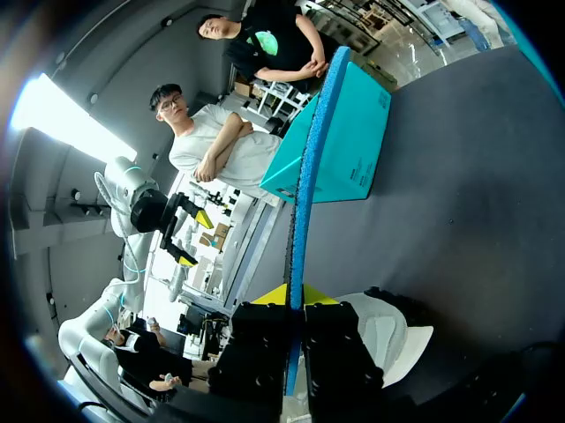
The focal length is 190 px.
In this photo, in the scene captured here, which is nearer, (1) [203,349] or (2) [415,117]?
(2) [415,117]

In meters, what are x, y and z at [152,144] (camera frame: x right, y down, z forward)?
(-3.356, -1.679, 3.106)

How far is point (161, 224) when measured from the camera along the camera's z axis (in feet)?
1.030

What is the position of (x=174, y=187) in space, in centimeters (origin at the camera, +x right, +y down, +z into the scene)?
(-304.7, -74.2, 386.9)

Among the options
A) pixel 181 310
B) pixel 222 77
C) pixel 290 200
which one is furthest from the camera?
pixel 181 310

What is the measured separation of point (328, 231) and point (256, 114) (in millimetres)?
5022

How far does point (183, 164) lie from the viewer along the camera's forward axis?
0.855 m

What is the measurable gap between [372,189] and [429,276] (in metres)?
0.190

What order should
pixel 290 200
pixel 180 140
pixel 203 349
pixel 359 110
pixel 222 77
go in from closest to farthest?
pixel 359 110 → pixel 290 200 → pixel 180 140 → pixel 203 349 → pixel 222 77

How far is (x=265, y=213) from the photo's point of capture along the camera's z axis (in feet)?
3.745

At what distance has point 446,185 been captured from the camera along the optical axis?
0.575 ft

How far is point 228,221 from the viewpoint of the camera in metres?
4.275

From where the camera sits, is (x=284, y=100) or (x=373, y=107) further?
(x=284, y=100)

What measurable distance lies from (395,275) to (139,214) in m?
0.416

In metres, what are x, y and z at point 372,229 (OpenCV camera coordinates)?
(0.119, 0.020, 0.275)

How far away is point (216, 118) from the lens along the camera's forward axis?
2.839 feet

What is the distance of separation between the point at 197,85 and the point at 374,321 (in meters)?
5.390

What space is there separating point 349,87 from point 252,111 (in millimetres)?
4970

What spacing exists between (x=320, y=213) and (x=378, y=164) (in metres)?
0.185

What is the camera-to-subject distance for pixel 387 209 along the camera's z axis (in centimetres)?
26.0

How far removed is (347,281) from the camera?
10.74 inches

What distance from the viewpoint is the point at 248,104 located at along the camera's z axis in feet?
14.150

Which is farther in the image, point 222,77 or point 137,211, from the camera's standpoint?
point 222,77
